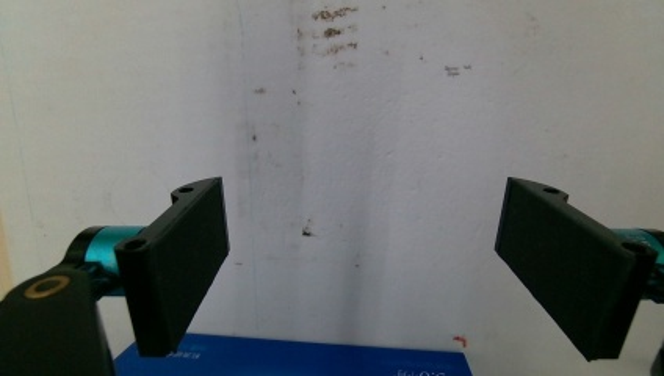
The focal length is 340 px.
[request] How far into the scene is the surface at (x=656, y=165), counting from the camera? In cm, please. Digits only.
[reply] 21.3
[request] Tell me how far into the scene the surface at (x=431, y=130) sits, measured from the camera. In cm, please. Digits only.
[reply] 22.2
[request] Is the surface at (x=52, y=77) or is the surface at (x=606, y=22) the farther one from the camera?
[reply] surface at (x=52, y=77)
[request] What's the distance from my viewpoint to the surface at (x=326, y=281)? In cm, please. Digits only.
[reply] 24.6
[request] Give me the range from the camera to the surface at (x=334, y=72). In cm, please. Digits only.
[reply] 22.2
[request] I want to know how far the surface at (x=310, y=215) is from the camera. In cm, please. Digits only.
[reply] 23.9
